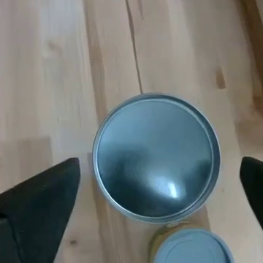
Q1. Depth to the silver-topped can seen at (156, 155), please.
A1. ~0.133 metres.

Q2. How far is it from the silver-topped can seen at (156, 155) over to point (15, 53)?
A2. ~0.185 metres.

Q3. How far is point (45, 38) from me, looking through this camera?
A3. ~0.240 metres.

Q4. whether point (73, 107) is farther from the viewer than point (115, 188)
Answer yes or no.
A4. Yes.

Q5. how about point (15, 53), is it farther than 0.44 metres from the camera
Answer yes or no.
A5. No.

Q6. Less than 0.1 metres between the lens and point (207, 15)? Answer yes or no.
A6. No.

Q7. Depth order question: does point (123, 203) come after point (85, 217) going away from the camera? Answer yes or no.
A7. No.

